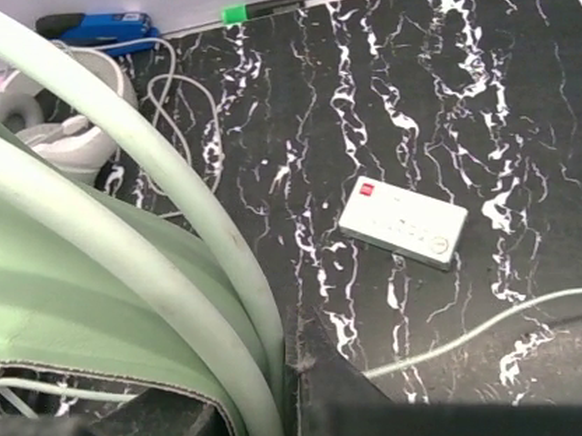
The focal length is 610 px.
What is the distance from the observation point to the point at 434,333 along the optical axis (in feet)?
1.86

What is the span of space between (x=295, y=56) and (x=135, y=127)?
25.17 inches

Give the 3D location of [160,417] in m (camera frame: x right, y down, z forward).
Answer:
(-0.017, 0.026, 0.078)

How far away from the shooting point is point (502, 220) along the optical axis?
0.58m

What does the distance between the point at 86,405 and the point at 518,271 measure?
1.523ft

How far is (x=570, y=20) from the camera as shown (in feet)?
2.07

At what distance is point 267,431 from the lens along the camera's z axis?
0.10 m

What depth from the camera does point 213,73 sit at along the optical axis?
746mm

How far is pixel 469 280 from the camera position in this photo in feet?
1.88

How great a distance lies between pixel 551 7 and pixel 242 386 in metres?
0.67

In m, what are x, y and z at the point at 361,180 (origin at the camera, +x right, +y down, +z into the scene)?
(0.070, -0.036, 0.604)

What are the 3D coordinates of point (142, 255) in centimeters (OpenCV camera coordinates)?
(-2.1, 0.5, 8.5)

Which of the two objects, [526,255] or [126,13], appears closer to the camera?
[526,255]

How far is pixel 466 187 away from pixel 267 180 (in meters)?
0.21

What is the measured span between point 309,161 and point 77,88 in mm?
572

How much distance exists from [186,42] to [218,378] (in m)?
0.73

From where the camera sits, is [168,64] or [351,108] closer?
[351,108]

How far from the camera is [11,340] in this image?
85mm

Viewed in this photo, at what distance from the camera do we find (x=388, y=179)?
0.63m

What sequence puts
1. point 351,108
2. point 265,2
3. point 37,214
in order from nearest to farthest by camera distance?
point 37,214
point 351,108
point 265,2

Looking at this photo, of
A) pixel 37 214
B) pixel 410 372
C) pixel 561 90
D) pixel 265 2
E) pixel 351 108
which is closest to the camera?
pixel 37 214

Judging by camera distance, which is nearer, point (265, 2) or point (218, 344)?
point (218, 344)

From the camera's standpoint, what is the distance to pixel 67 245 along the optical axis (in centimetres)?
9.0
